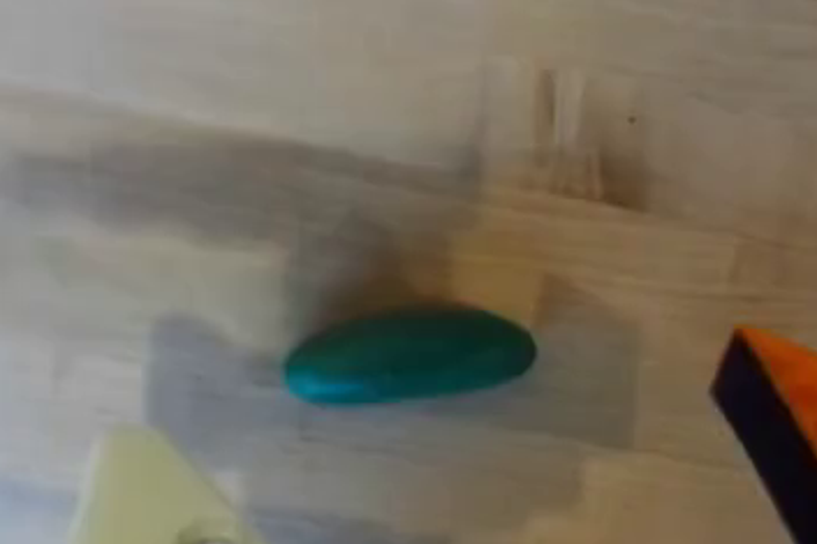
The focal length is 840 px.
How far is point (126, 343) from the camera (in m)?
0.303
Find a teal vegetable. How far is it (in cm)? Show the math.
Position in the image: (410, 357)
Opposite edges: (284, 366), (532, 338)
Size in the image = √((532 - 284)² + (366 - 338)²) = 250 px
True size ≈ 9.0 cm
Distance from the camera = focal length · true size / size in the image = 840 · 9.0 / 250 = 30.2 cm
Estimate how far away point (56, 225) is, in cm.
30.0
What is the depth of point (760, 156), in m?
0.331
